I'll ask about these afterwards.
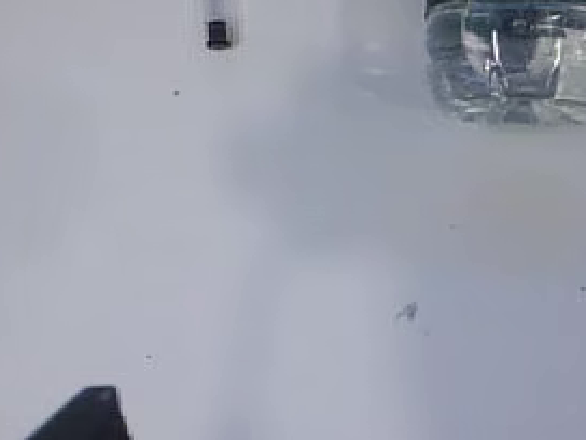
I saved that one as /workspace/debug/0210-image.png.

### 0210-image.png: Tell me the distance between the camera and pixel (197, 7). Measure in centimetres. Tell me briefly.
Along the camera's viewing axis, pixel (197, 7) is 38.0cm out.

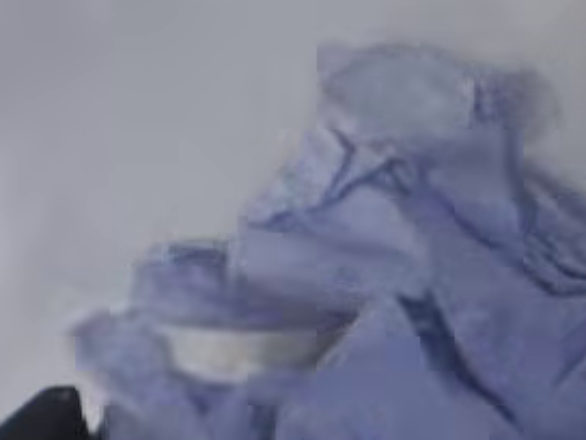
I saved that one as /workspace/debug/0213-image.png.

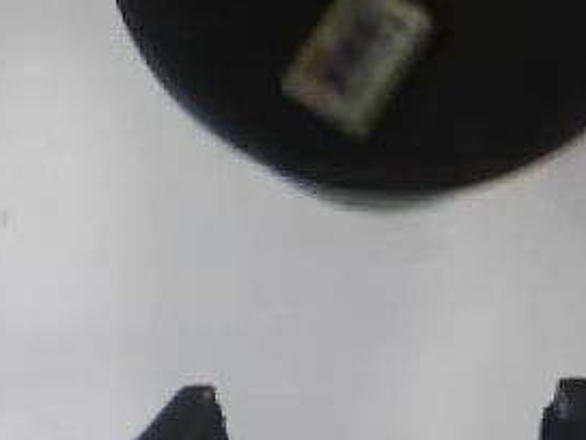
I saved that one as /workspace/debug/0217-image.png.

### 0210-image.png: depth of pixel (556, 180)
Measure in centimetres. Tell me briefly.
Judging by eye, pixel (556, 180) is 33.2cm from the camera.

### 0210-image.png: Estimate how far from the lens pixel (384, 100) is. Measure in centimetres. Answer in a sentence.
Relative to the camera, pixel (384, 100) sits at a depth of 35.4cm.

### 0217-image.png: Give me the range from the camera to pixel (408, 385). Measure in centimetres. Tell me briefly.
The estimated depth of pixel (408, 385) from the camera is 24.4cm.

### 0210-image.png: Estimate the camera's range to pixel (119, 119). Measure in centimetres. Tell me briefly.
The camera depth at pixel (119, 119) is 38.6cm.

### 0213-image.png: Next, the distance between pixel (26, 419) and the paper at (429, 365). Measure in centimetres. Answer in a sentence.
Taking depth into account, pixel (26, 419) and the paper at (429, 365) are 4.2cm apart.

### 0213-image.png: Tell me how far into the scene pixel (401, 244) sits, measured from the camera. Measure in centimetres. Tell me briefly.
From the lens, pixel (401, 244) is about 12.2cm away.

